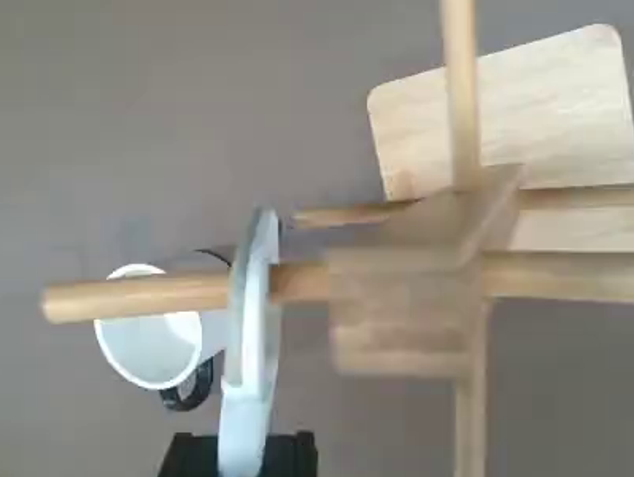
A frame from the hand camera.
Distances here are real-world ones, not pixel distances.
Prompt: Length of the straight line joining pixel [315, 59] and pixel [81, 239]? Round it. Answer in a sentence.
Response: My estimate is 0.27m.

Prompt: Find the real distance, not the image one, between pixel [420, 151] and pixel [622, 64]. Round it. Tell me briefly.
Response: Somewhere around 0.13m.

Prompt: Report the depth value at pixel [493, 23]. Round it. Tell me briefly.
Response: Maybe 0.42m.

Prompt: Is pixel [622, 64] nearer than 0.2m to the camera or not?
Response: Nope

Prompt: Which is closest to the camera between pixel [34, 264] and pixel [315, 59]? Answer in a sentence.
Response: Pixel [315, 59] is nearer the lens.

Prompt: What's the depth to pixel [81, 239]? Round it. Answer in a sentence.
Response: That's 0.56m.

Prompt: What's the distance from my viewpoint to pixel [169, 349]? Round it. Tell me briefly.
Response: Estimated at 0.50m.

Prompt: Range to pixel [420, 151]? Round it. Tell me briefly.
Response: 0.43m.

